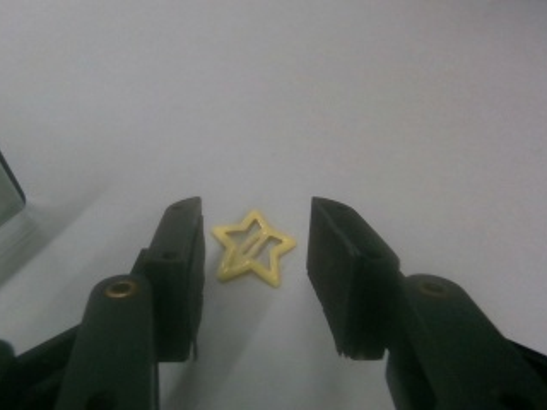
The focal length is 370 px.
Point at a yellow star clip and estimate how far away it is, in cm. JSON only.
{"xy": [252, 251], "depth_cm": 13.3}
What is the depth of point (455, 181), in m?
0.161
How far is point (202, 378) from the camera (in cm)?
10.8
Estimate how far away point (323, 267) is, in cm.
8.9
